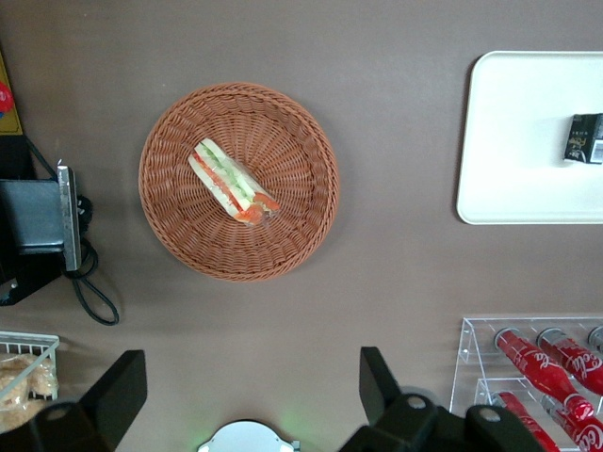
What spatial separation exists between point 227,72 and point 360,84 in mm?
201

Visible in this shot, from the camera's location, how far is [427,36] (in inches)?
21.21

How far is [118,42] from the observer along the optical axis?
53.1 cm

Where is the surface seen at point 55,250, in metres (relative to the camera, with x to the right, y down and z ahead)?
(-0.381, 0.031, 0.555)

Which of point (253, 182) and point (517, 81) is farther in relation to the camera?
point (517, 81)

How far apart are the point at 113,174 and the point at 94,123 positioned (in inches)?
3.17

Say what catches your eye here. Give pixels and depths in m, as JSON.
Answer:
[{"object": "round reddish-brown basket", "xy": [302, 187], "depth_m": 0.579}, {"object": "cream tray", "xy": [517, 141], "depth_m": 0.582}, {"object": "dark packet", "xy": [586, 137], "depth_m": 0.546}, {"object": "sandwich", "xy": [234, 182], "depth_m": 0.484}]

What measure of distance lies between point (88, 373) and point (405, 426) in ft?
2.483

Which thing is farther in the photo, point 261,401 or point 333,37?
point 261,401

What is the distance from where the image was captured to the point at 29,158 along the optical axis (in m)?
0.568

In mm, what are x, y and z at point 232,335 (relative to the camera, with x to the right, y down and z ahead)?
(-131, 191, 664)

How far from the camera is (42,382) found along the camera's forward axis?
0.631 m

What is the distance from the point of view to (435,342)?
679 mm

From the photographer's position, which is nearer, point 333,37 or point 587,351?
point 333,37

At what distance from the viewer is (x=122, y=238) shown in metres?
0.610

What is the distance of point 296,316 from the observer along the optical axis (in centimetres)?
65.7

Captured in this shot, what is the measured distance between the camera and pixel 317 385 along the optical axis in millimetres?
698

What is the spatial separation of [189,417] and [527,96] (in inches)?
32.37
